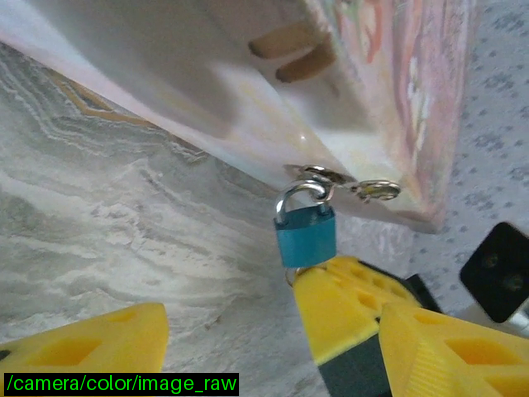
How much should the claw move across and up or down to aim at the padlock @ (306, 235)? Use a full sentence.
Lining up the fingers on the padlock @ (306, 235) means moving them 0.013 m right and 0.004 m up.
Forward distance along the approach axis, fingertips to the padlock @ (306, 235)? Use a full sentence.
The gripper's remaining advance to be level with the padlock @ (306, 235) is 0.040 m.
